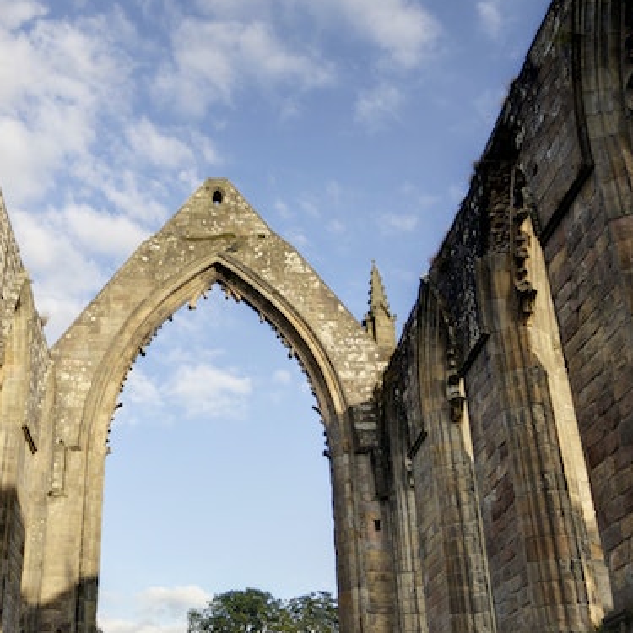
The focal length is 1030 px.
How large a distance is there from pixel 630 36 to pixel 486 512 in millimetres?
5086

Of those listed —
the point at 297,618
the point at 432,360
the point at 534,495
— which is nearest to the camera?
the point at 534,495

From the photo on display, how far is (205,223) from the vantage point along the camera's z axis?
669 inches

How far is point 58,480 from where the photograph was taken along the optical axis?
14.7 m

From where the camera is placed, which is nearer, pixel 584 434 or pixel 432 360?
pixel 584 434

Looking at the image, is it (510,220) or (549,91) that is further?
(510,220)

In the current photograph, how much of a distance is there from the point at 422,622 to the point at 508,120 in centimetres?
752

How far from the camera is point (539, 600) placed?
8795mm

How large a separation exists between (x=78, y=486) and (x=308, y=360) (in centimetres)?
394

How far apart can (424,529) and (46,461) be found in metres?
5.37

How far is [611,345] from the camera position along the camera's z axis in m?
6.92

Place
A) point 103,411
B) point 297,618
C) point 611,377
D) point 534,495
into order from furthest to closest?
point 297,618
point 103,411
point 534,495
point 611,377

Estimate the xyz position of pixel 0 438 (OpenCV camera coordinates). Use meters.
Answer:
(-3.71, 1.42, 11.99)

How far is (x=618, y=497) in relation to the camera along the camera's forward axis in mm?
6856

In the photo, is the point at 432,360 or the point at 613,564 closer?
the point at 613,564

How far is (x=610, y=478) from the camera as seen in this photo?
701cm

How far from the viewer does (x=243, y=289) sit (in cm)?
1669

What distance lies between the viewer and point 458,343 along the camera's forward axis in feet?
36.1

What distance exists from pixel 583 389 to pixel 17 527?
7474 mm

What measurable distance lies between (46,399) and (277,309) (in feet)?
12.7

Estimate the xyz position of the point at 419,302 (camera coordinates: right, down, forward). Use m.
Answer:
(1.18, -0.18, 12.24)

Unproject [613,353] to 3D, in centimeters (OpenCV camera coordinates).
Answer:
(189, 22, 690)

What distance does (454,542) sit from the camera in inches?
460
